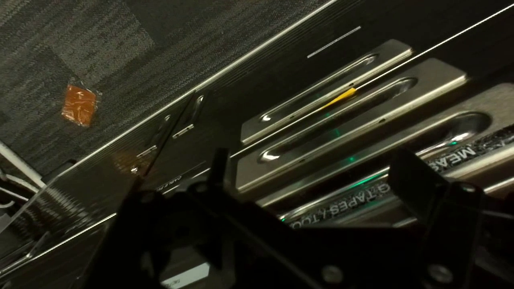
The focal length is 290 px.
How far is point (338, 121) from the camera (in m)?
0.266
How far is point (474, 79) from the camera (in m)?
0.206
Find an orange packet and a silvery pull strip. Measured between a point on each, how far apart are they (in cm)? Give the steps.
Orange packet: at (80, 104), depth: about 108.8 cm
Silvery pull strip: at (363, 182), depth: about 18.3 cm
Gap across the image: about 74.3 cm
Depth gap = 108.8 - 18.3 = 90.5 cm
Total distance = sqrt(gap across the image^2 + depth gap^2) = sqrt(74.3^2 + 90.5^2) = 117.1 cm
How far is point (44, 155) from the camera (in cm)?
119.5
